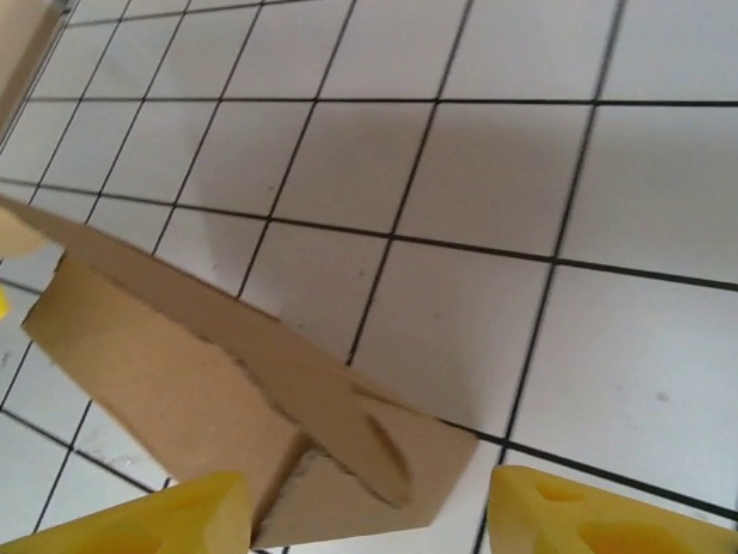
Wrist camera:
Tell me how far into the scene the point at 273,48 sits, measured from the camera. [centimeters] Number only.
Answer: 46.6
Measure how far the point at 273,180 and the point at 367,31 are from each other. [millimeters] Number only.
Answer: 136
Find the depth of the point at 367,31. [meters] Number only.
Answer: 0.427
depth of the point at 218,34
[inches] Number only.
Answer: 19.9
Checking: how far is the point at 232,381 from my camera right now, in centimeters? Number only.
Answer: 16.8
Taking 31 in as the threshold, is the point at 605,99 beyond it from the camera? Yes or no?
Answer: No.
